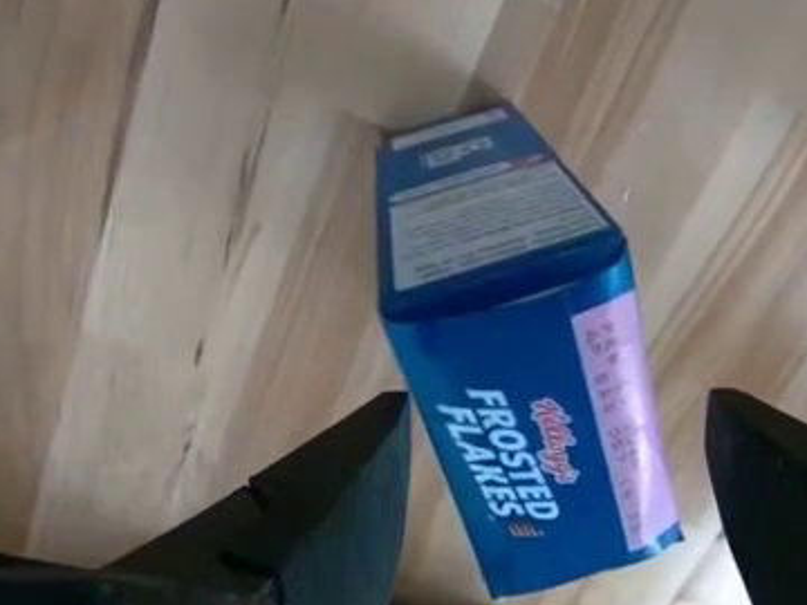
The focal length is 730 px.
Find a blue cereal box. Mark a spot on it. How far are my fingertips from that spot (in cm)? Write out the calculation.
Where the fingertips would meet: at (569, 418), depth: about 10.9 cm
Blue cereal box: at (507, 272), depth: about 11.8 cm
Forward = object depth - fingertip depth = 11.8 - 10.9 = 0.9 cm
Right of the fingertips: about -0.9 cm
Down from the fingertips: about -2.2 cm
Total distance = sqrt(forward^2 + right^2 + down^2) = sqrt(0.9^2 + (-0.9)^2 + (-2.2)^2) = 2.5 cm
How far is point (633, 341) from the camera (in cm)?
12.4
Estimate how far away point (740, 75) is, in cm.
23.5
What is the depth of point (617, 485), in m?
0.133
